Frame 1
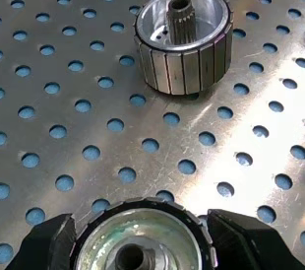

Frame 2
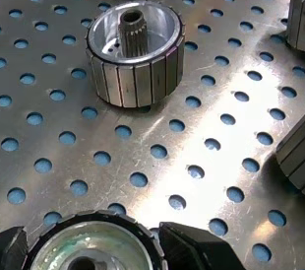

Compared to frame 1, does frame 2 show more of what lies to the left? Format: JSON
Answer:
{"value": "no"}
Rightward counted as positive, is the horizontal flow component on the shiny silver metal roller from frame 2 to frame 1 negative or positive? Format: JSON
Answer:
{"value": "positive"}
